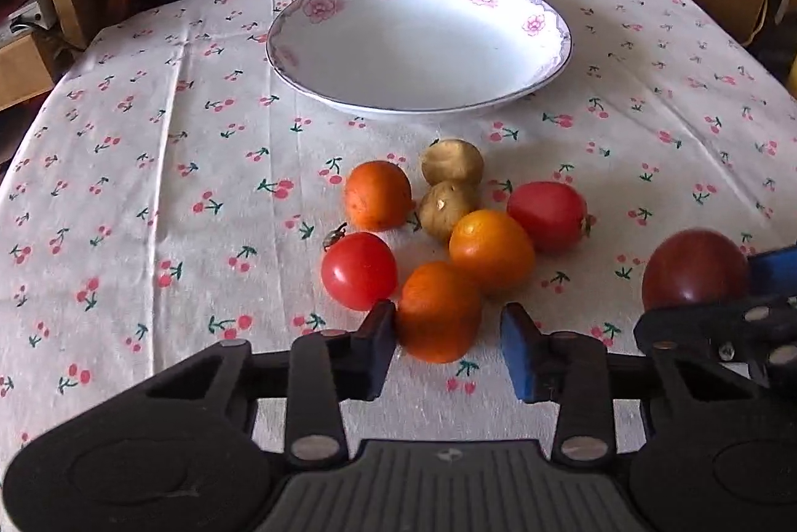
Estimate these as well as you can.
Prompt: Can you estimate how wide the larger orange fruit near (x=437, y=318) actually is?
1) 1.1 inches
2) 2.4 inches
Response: 1

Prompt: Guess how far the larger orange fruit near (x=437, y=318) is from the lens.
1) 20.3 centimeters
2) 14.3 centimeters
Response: 2

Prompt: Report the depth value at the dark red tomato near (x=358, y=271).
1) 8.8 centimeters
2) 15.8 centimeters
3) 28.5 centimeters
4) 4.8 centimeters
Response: 2

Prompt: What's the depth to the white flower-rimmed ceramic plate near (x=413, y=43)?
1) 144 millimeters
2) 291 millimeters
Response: 2

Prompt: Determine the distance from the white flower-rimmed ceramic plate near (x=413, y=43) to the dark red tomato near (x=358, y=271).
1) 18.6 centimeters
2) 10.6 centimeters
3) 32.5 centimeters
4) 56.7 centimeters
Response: 1

